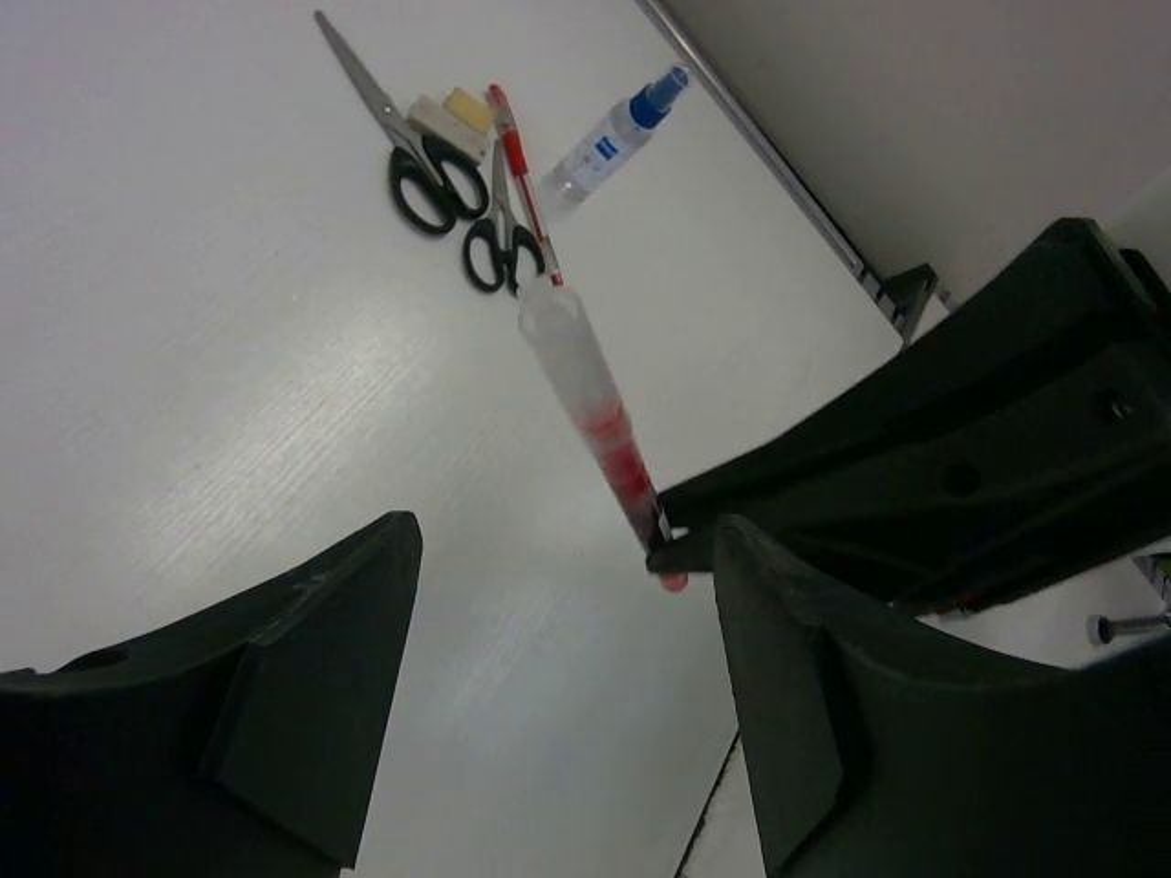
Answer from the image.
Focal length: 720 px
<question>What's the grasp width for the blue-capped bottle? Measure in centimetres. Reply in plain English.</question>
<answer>The real-world width of the blue-capped bottle is close to 2.9 centimeters.</answer>
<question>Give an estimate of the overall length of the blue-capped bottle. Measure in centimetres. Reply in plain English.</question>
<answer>The physical length of the blue-capped bottle comes to roughly 13.7 centimeters.</answer>
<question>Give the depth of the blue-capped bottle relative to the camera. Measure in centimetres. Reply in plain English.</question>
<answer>The blue-capped bottle lies at roughly 45.3 centimeters from the camera.</answer>
